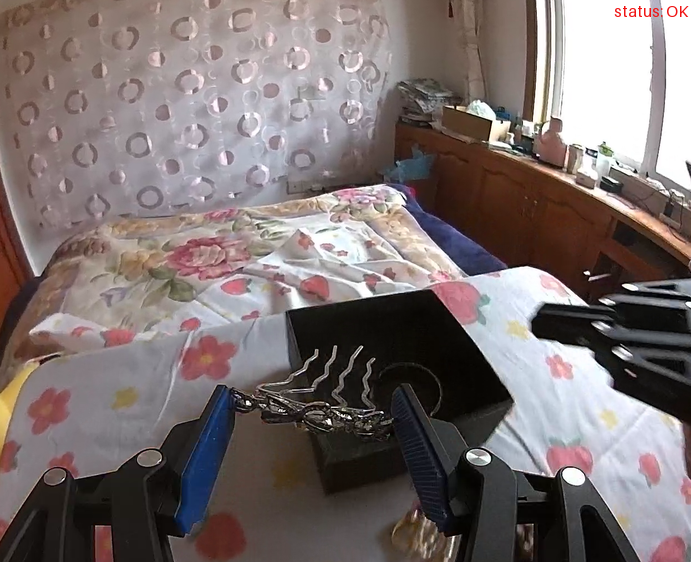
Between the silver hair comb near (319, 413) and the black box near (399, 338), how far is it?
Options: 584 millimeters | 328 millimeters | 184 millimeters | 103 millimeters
184 millimeters
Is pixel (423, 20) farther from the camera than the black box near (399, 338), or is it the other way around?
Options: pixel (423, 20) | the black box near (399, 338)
pixel (423, 20)
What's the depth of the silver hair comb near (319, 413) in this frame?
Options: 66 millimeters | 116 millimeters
116 millimeters
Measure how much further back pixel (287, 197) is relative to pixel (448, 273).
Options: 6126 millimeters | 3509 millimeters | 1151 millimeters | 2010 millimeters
1151 millimeters
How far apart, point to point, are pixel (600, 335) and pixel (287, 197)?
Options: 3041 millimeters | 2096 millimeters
2096 millimeters
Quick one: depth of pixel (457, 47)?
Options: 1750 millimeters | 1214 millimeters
1750 millimeters
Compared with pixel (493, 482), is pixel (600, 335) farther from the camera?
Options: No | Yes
Yes
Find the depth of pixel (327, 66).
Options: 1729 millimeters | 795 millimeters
1729 millimeters
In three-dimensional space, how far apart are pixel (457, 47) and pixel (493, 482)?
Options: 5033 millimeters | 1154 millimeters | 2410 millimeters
2410 millimeters
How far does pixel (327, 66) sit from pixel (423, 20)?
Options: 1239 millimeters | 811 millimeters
811 millimeters
